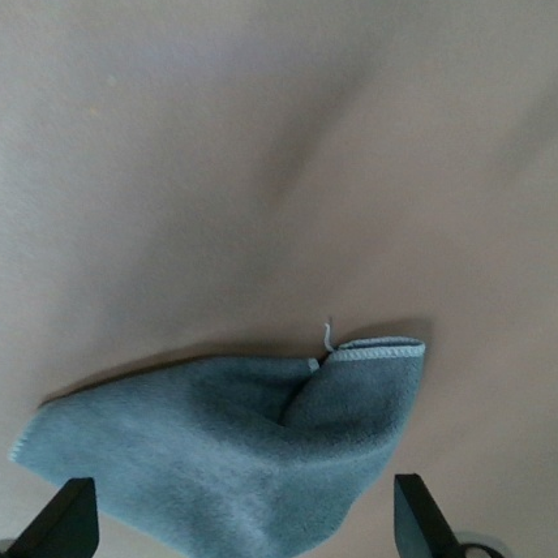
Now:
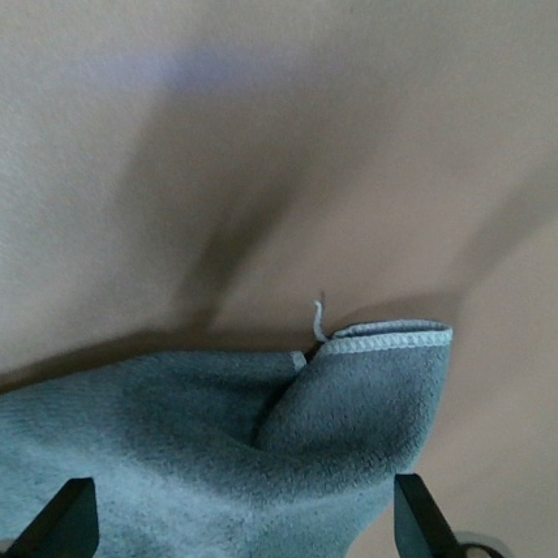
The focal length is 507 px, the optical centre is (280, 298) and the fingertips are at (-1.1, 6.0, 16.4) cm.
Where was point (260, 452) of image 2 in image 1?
[285, 428]
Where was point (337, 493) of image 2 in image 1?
[337, 458]
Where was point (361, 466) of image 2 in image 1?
[355, 439]
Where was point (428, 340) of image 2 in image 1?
[405, 353]
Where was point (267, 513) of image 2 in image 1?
[289, 469]
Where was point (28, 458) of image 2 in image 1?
[124, 428]
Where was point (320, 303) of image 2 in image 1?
[328, 324]
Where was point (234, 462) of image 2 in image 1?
[266, 433]
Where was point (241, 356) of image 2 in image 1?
[272, 361]
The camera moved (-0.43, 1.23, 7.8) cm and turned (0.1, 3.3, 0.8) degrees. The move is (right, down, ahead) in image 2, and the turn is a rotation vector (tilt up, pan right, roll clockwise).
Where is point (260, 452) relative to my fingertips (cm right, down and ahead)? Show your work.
Match in image 1: (285, 428)
Lens distortion: small
Without the rotation = (285, 428) rotated by (-0.1, -3.3, -0.8) degrees = (258, 429)
Shift in y = 429 - 452 = -23 px
Pixels from centre = 429 - 298 = 131 px
Depth = (focal length * move down - pixels from centre * move ahead) / shift = (507 * 1.23 - 131 * 7.8) / (-23) = (623.61 - 1021.8) / (-23) = -398.19 / (-23) = 17.3 cm
Right of the camera = (x - centre x) * depth / focal length = (260 - 280) * 17.3 / 507 = -0.7 cm
Down from the camera = (y - centre y) * depth / focal length = (452 - 298) * 17.3 / 507 = 5.3 cm
Offset = (right, down, depth) - fingertips = (-0.7, 5.3, 17.3) - (-1.1, 6.0, 16.4) = (0.4, -0.7, 0.9) cm
Between the fingers? maybe
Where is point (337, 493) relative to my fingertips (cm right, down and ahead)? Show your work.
Match in image 1: (337, 458)
Lens distortion: small
Without the rotation = (337, 458) rotated by (-0.1, -3.3, -0.8) degrees = (310, 458)
Shift in y = 458 - 493 = -35 px
Pixels from centre = 458 - 298 = 160 px
Depth = (focal length * move down - pixels from centre * move ahead) / shift = (507 * 1.23 - 160 * 7.8) / (-35) = (623.61 - 1248) / (-35) = -624.39 / (-35) = 17.8 cm
Right of the camera = (x - centre x) * depth / focal length = (337 - 280) * 17.8 / 507 = 2.0 cm
Down from the camera = (y - centre y) * depth / focal length = (493 - 298) * 17.8 / 507 = 6.8 cm
Offset = (right, down, depth) - fingertips = (2.0, 6.8, 17.8) - (-1.1, 6.0, 16.4) = (3.1, 0.8, 1.4) cm
Between the fingers? maybe
